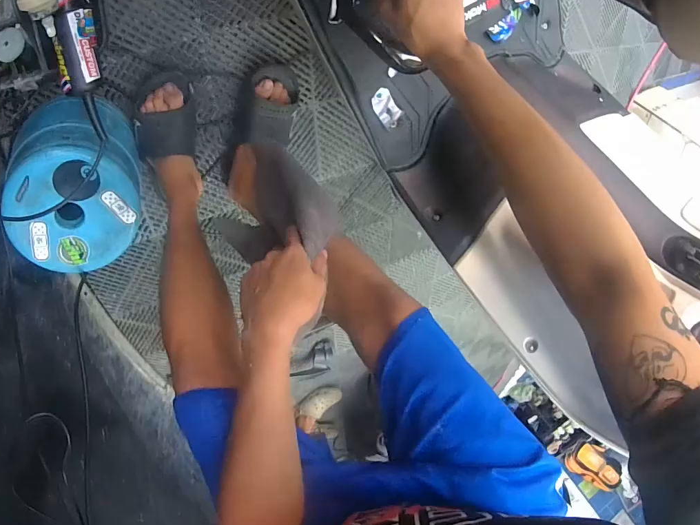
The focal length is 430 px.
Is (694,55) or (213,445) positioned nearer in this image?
(694,55)

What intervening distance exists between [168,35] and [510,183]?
0.599 metres

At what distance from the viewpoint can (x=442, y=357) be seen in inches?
18.36

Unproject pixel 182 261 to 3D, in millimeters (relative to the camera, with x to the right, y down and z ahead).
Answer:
(-231, 2, 555)

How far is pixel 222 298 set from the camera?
54.2cm

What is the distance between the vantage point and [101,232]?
1.884ft

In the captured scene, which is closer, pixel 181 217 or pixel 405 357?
pixel 405 357

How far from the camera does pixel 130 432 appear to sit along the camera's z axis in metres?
0.712

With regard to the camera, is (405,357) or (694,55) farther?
(405,357)

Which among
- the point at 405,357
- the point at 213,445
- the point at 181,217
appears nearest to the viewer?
the point at 213,445

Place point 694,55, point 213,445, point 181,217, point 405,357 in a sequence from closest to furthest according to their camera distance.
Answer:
point 694,55 → point 213,445 → point 405,357 → point 181,217

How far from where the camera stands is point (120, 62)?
583 mm

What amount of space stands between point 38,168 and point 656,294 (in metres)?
0.686

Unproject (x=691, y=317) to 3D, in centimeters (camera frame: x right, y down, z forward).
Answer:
(36.1, 7.1, 34.0)

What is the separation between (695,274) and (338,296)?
469mm

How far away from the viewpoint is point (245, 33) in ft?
2.124

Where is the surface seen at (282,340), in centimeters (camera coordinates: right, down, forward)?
(-6.3, 7.4, 38.8)

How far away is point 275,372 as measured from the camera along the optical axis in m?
0.377

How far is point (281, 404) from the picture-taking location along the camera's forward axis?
0.374m

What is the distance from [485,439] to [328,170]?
0.688 meters

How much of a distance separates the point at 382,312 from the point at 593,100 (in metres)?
0.490

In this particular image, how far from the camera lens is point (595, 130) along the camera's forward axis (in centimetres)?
51.2

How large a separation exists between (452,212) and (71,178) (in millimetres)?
548
